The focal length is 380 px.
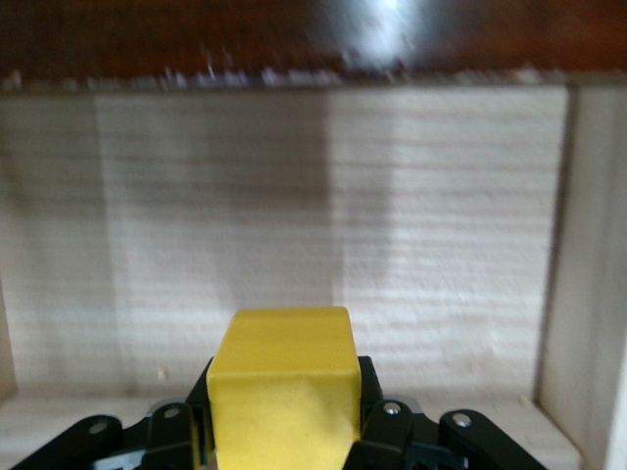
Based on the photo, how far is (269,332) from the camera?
0.141 meters

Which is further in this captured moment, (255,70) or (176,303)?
(176,303)

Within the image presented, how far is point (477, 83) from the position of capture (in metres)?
0.102

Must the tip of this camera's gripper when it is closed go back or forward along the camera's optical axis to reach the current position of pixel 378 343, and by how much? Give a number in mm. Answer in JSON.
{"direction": "forward", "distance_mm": 41}

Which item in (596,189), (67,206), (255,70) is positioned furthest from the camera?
(67,206)

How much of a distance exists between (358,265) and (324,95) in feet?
0.285

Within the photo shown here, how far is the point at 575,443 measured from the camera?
179 millimetres

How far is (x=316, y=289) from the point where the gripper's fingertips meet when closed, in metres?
0.050

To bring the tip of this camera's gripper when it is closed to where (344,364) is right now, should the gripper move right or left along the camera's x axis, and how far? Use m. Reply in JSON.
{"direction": "right", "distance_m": 0.020}

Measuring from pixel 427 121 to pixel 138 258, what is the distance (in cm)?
16.4

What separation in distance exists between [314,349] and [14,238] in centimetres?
18.1

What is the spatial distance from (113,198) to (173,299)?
62 millimetres

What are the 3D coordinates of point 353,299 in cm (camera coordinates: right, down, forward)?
(2.0, 3.3, 20.1)

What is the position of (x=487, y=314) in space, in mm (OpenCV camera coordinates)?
(91, 42, 200)

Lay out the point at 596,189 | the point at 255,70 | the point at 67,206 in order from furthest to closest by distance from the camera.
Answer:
the point at 67,206
the point at 596,189
the point at 255,70

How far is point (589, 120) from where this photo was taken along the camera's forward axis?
0.574ft

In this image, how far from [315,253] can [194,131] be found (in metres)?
0.087

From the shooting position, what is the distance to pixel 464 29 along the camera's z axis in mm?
97

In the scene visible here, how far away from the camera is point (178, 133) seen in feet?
0.621

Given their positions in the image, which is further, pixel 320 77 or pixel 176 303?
pixel 176 303

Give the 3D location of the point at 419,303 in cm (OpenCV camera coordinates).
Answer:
(5.5, 3.5, 20.0)

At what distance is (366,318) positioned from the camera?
0.203 meters

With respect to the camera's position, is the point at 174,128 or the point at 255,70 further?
the point at 174,128

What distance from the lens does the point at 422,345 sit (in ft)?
0.671

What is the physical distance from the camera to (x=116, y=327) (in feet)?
0.683

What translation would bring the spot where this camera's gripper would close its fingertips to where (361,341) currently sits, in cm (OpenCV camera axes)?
(3.5, -0.3, 4.2)

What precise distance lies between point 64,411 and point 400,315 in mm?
188
